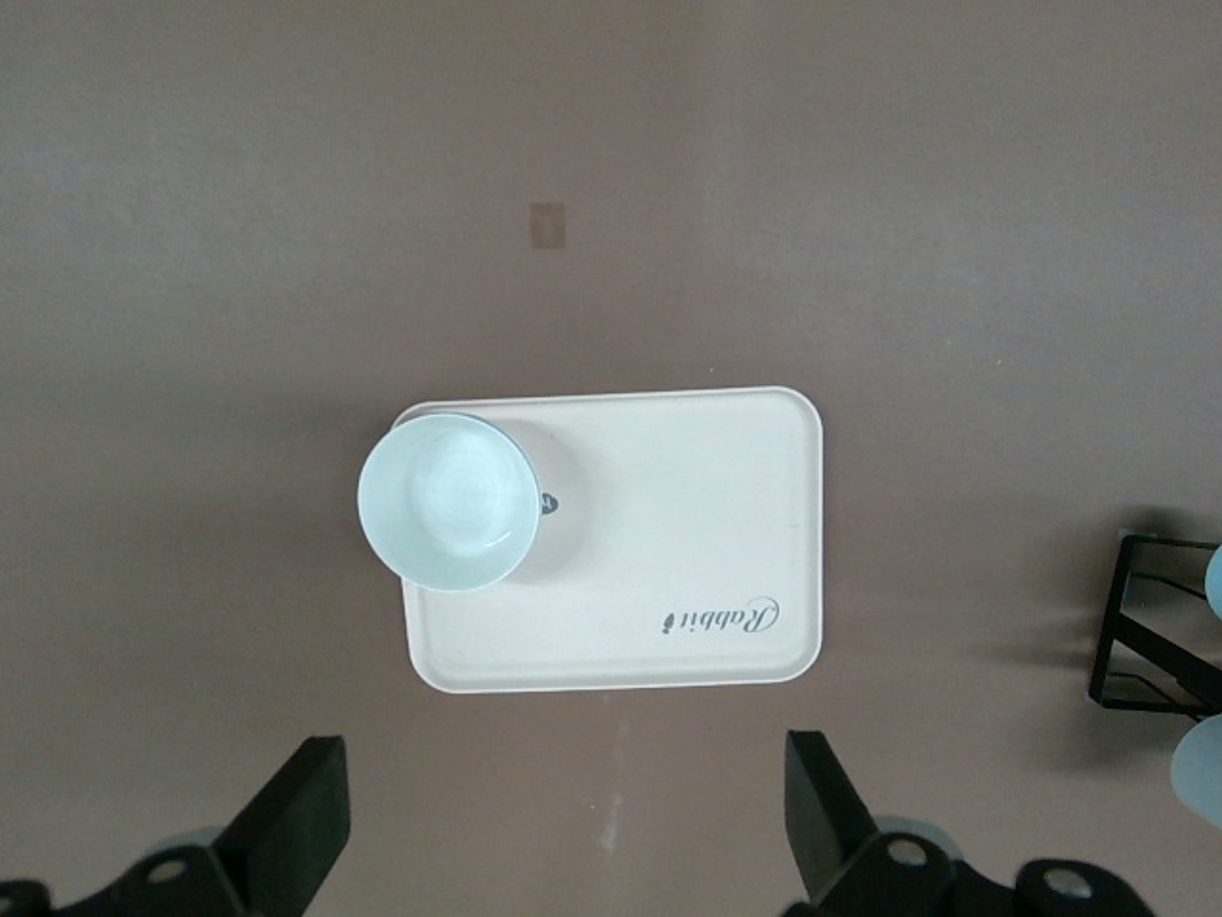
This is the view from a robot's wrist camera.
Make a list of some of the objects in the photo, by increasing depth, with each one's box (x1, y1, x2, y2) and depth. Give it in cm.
1. light blue cup: [357, 413, 542, 592]; 52.1 cm
2. white rectangular tray: [397, 388, 823, 693]; 53.9 cm

